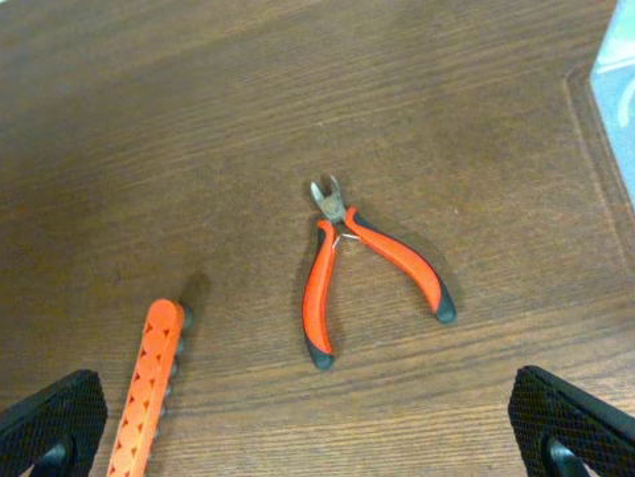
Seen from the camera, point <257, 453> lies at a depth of 9 in.
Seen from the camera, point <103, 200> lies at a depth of 13 in.
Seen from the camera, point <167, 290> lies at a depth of 11 in.
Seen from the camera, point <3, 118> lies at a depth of 15 in.
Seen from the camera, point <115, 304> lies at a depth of 11 in.
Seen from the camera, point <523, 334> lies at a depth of 8 in.
